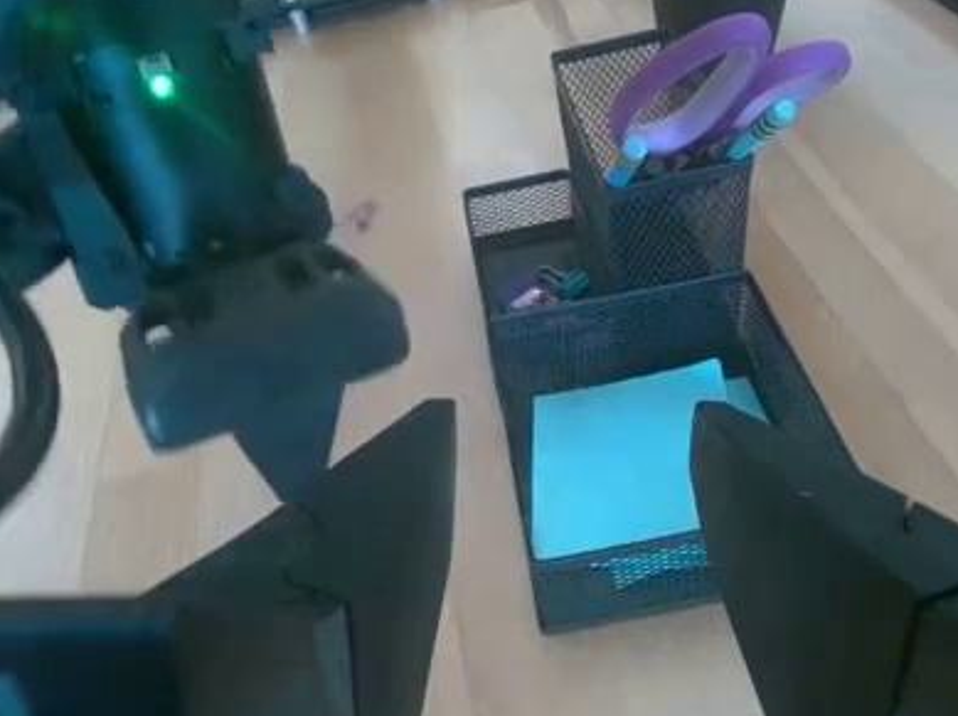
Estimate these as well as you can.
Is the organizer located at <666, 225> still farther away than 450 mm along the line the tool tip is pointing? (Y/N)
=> N
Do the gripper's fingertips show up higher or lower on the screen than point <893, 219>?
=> Lower
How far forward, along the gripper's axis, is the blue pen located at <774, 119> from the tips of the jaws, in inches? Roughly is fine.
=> 6 in
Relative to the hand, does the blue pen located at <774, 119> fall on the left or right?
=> Right
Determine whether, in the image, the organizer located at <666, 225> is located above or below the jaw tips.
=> Above
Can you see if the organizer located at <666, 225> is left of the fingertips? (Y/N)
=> N
